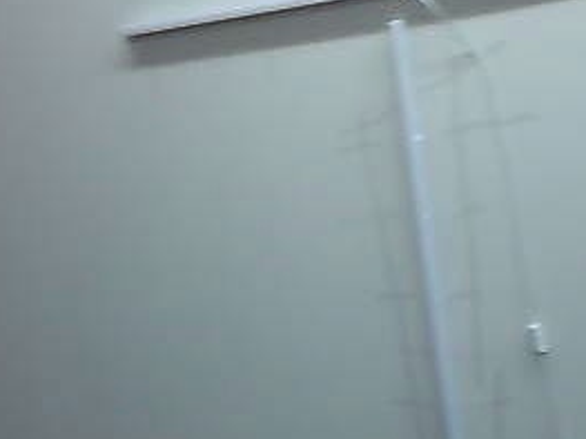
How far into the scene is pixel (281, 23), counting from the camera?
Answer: 2.105 m
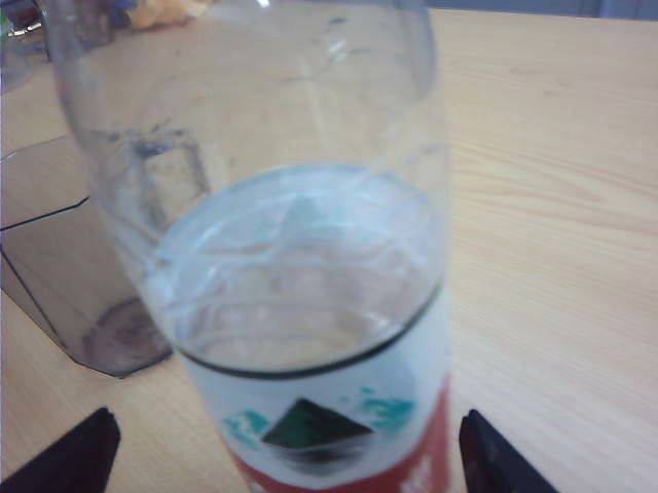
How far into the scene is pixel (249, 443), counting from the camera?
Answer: 0.091 m
